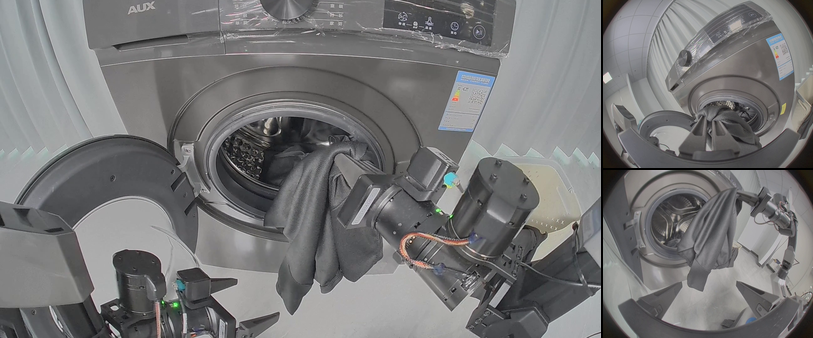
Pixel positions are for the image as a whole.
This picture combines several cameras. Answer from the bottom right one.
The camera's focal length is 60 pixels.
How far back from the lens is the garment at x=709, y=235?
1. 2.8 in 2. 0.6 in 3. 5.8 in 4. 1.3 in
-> 3.
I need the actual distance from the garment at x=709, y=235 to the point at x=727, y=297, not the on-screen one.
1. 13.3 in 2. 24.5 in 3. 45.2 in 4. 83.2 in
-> 2.
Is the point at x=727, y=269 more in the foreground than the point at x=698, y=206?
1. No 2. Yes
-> 1.
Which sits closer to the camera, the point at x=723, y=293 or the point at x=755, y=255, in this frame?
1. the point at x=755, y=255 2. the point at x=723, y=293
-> 2.
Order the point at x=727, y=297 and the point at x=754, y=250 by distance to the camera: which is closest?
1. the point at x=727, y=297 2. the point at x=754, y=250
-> 1.
